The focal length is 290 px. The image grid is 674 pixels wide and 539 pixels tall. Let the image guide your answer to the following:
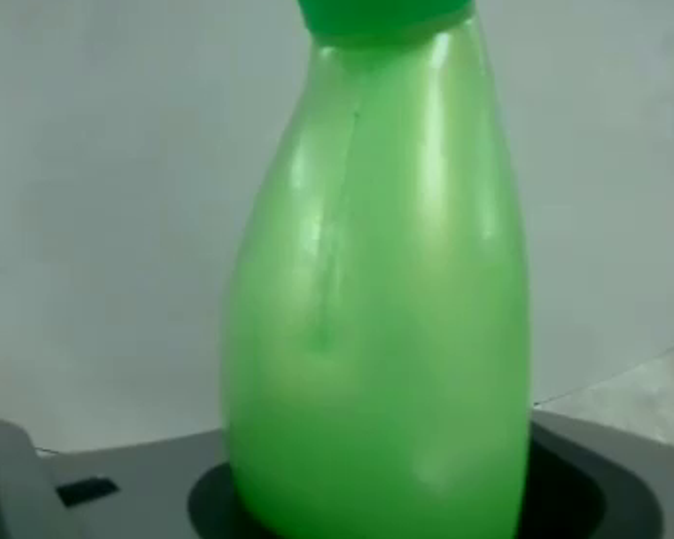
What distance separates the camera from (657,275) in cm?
15.4

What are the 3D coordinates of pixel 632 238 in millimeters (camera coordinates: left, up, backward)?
(-226, 24, -155)

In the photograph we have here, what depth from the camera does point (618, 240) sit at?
0.156 metres

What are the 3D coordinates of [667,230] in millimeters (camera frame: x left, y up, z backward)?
(-279, 34, -150)

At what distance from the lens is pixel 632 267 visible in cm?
15.6

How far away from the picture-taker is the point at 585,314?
16.2cm

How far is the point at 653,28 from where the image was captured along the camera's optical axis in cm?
12.9

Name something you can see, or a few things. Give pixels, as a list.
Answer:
- cleaner bottle (378, 327)

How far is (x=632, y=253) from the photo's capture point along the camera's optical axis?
155 mm

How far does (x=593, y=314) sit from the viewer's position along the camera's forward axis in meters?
0.162

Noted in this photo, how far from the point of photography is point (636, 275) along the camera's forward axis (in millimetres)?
156
